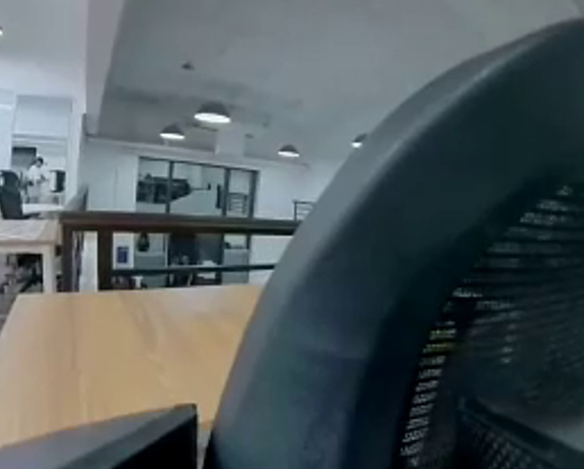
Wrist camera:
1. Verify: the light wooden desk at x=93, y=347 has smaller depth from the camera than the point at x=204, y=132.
yes
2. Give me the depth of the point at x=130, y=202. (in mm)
6690mm
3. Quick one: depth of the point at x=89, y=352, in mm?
746mm
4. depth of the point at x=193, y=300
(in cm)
120.4cm
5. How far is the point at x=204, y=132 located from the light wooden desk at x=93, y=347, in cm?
619.2cm
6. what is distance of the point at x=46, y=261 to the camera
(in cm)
192.4cm
